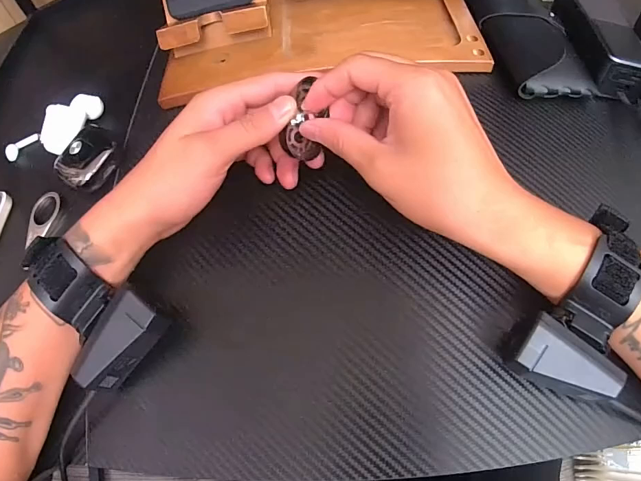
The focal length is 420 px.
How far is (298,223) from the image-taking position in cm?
27.6

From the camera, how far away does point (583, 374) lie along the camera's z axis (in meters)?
0.182

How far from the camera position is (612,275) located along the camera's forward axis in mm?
172

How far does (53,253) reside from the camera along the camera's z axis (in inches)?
8.60

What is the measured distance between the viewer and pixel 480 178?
199 millimetres

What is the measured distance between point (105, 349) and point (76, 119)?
0.769 ft

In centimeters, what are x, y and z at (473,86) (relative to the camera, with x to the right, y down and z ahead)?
(12.3, -13.1, 31.9)

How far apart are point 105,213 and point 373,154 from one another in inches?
6.17

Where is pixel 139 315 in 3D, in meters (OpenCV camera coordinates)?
(-0.102, 0.039, 0.220)

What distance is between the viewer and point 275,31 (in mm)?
345

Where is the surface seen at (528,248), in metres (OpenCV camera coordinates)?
(0.105, 0.002, 0.196)

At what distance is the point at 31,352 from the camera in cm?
20.8

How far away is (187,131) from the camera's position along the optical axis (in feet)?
0.746

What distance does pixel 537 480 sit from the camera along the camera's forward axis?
37.2cm
